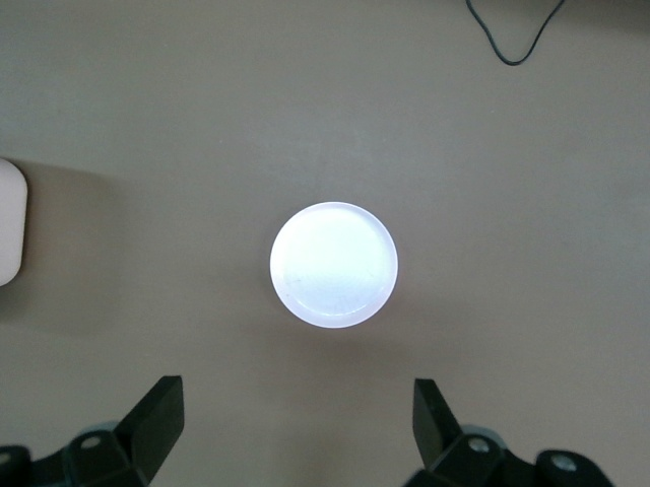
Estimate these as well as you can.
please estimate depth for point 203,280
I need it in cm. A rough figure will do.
about 60 cm
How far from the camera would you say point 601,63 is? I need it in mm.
about 560 mm
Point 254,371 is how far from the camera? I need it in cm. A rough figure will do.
about 61 cm
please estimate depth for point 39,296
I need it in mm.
about 614 mm
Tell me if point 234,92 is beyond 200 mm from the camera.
yep
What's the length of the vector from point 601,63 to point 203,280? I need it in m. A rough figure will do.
about 0.67 m
